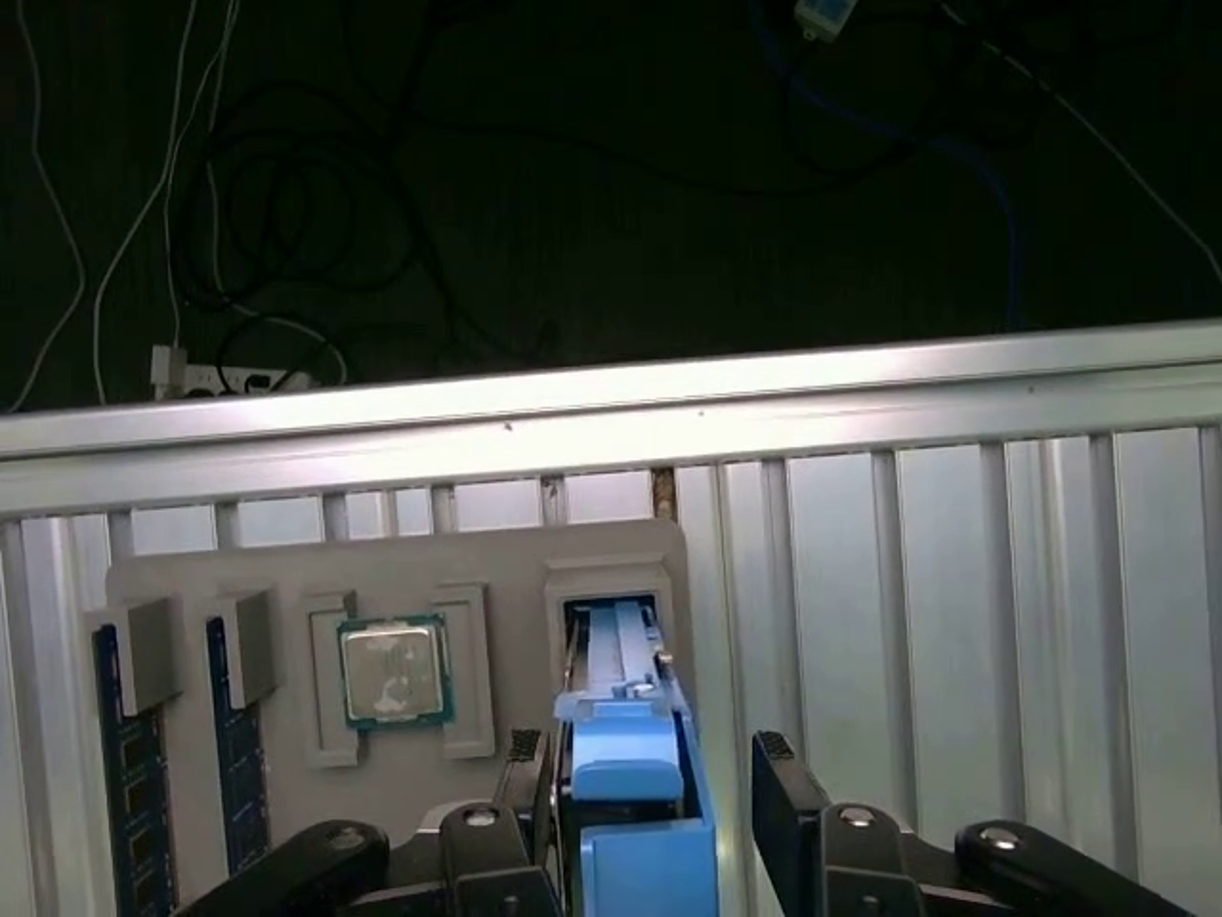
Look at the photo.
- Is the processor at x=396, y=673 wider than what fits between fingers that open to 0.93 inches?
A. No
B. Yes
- B.
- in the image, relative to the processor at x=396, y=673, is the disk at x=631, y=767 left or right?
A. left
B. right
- B.
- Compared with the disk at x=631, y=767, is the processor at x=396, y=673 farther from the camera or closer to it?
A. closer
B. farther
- B.
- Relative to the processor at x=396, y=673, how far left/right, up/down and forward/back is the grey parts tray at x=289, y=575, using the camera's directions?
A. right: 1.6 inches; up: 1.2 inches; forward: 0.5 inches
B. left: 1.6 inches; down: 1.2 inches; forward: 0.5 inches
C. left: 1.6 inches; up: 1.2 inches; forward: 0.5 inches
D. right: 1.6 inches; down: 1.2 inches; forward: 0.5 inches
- C.
